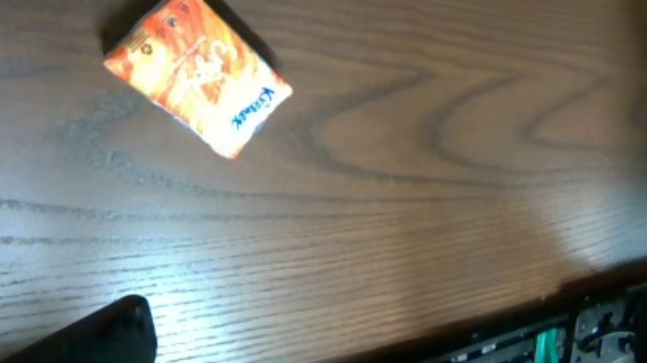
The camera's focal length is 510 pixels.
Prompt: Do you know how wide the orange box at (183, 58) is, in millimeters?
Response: 48 millimeters or so.

